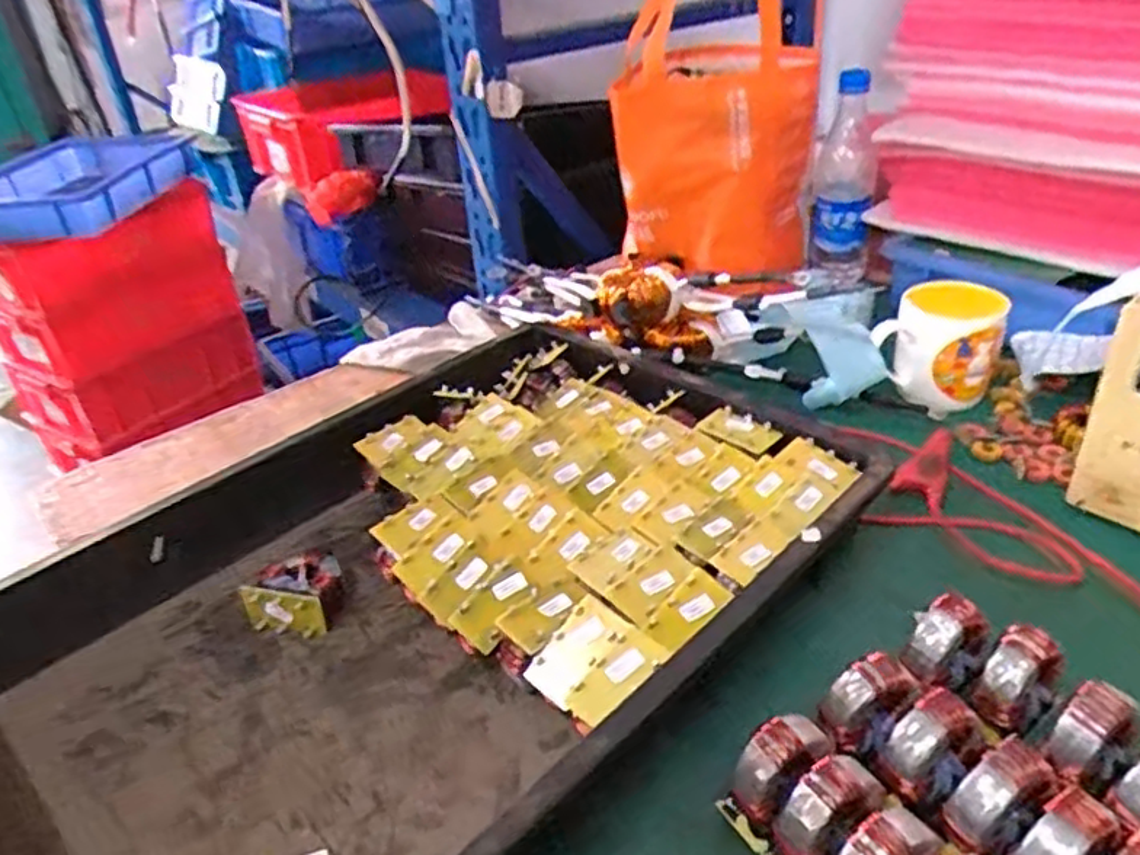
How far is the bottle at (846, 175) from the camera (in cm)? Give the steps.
Edges: (861, 67), (832, 279)
Actual span ≈ 24.1 cm
Span in pixels = √((861 - 832)² + (279 - 67)²) = 214 px
Focal length ≈ 830 px
Distance from the camera = focal length × actual span / span in pixels = 830 × 24.1 / 214 = 93.5 cm
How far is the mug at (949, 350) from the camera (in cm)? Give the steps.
Edges: (870, 338), (1004, 338)
Actual span ≈ 11.8 cm
Span in pixels = 1004 - 870 = 134 px
Distance from the camera = focal length × actual span / span in pixels = 830 × 11.8 / 134 = 73.1 cm
